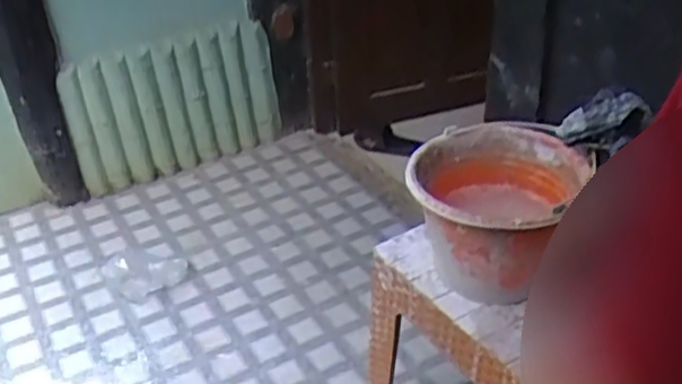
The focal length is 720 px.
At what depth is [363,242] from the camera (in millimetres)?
2041

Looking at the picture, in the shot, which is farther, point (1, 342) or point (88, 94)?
point (88, 94)

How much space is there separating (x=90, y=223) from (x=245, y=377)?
2.340 ft

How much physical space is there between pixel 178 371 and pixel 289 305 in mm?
337

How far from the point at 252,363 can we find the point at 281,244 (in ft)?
1.616

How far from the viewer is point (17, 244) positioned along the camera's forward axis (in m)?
1.984

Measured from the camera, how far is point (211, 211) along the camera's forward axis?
87.54 inches

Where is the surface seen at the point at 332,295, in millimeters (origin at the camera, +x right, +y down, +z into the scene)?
(-22, 271, 1894)

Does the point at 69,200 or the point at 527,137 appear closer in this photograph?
the point at 527,137

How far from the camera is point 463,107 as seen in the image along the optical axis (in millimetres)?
2821

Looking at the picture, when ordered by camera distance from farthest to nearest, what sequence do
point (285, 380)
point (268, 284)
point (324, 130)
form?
1. point (324, 130)
2. point (268, 284)
3. point (285, 380)

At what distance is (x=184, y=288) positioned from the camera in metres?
1.907

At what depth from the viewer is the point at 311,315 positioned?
71.57 inches

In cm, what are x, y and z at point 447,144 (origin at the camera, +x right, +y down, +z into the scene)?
(17.4, -7.8, 117.5)

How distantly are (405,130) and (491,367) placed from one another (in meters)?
1.573

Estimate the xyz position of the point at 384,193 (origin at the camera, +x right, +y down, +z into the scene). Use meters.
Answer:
(0.138, 0.005, 2.296)

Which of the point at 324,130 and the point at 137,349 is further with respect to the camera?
the point at 324,130

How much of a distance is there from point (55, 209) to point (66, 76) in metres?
0.386

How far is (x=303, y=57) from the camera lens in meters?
2.119

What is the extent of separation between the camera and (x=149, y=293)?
1.844m

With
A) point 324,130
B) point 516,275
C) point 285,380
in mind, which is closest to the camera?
point 516,275

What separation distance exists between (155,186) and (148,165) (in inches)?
2.83

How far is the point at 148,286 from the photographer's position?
6.079 feet
